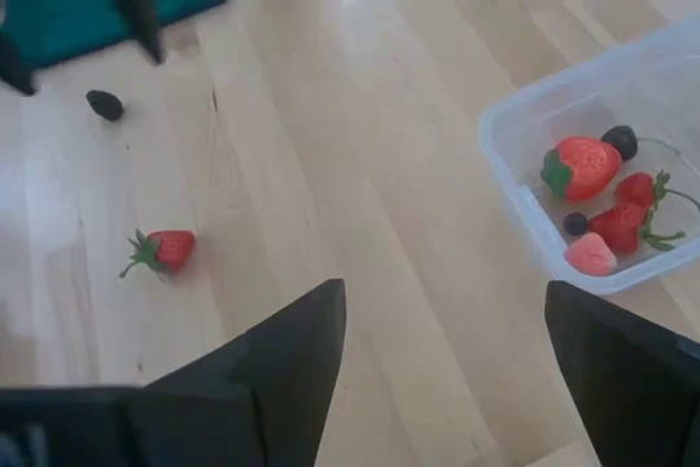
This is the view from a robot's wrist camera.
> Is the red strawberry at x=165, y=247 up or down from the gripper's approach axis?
down
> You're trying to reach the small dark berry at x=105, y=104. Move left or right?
left
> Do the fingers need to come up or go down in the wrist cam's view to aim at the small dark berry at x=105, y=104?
up
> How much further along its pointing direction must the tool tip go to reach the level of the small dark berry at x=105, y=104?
about 12.0 inches
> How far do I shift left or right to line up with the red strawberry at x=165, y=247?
left 7.8 inches
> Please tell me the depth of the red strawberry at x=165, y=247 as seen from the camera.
about 12.2 inches
